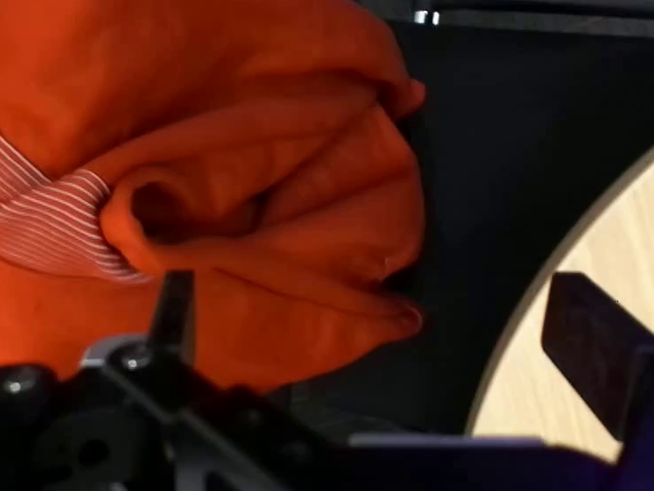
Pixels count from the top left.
Question: Would you say the spot at pixel (253,400) or the jacket at (198,17) is farther from the camera? Format: JSON
Answer: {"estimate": "jacket at (198,17)"}

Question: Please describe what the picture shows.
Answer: A black gripper is positioned above a crumpled orange-red cloth item with a striped section, which lies on a black surface beside a pale, round-edged wooden surface.

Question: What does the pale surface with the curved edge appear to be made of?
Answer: It appears to be made of light-coloured wood.

Question: The spot at pixel (293,457) is it farther from camera than the spot at pixel (429,154)? Format: JSON
Answer: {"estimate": false}

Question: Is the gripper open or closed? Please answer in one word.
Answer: Open

